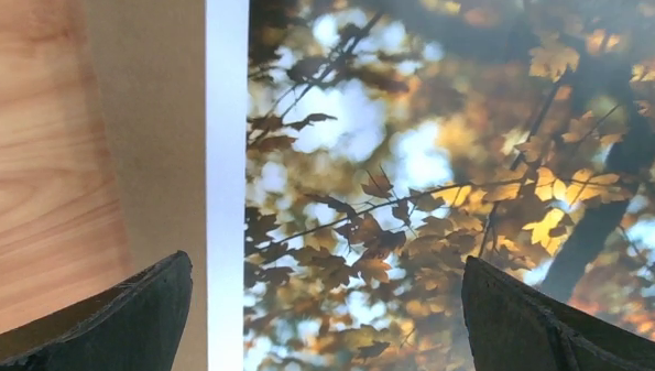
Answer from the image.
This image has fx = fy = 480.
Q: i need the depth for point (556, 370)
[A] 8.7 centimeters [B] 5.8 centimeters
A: A
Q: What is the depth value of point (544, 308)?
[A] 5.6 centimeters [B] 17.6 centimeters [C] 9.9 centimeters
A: C
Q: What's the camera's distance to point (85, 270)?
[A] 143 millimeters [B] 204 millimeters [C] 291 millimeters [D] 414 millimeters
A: B
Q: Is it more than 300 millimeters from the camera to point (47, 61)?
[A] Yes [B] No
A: B
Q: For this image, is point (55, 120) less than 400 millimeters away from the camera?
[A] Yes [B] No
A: A
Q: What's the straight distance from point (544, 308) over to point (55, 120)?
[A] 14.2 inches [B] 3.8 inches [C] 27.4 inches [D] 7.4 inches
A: D
